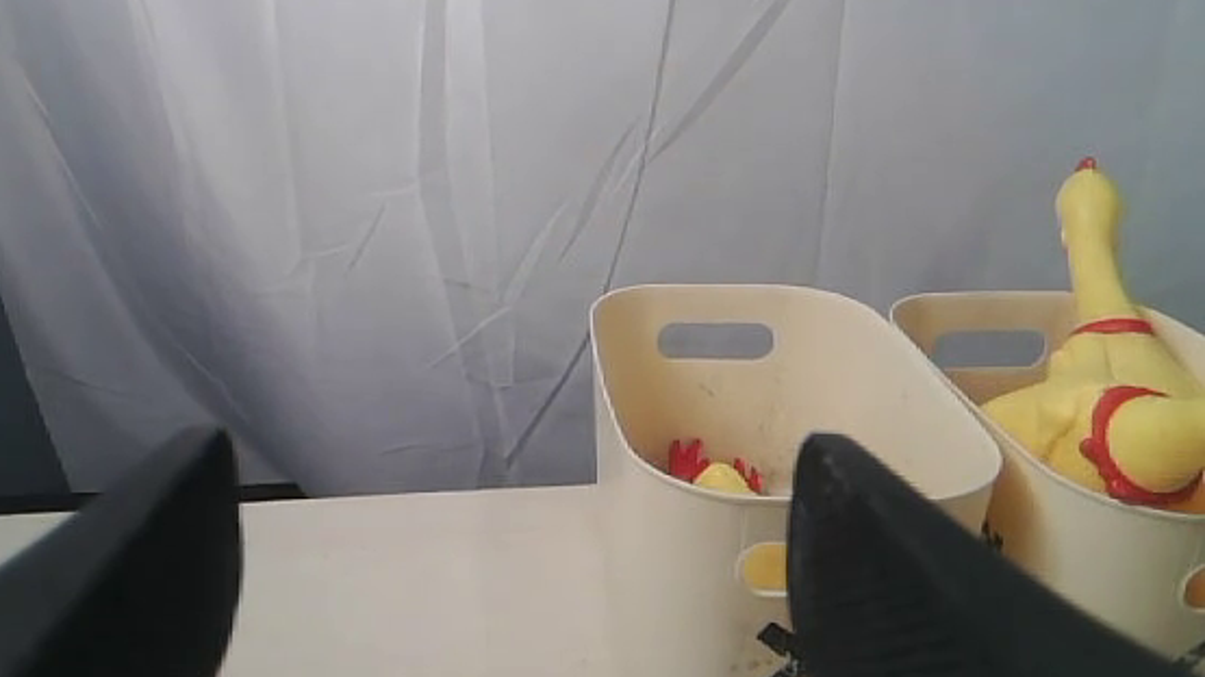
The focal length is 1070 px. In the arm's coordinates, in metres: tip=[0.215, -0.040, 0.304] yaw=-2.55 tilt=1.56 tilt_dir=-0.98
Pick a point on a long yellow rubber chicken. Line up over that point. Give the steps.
Long yellow rubber chicken: pixel (1114, 417)
Going straight down, the gripper lands: below the image
Gap right in the image ~ 0.264 m
Gap up in the image ~ 0.300 m
Image right, in the arm's axes = (cos(yaw), sin(yaw)) = (cos(-2.55), sin(-2.55)) = (-0.830, -0.558)
Image up, in the arm's axes = (-sin(yaw), cos(yaw)) = (0.558, -0.830)
Move = gap right * image right + gap up * image up = 0.264 * (-0.830, -0.558) + 0.300 * (0.558, -0.830) = (-0.052, -0.396) m
Target = tip + move = (0.215, -0.040) + (-0.052, -0.396) = (0.163, -0.436) m
Distance to move = sqrt((-0.052)**2 + (-0.396)**2) = 0.399 m
Lined up before moving (within 0.02 m)? 0.399 >= 0.02, so no
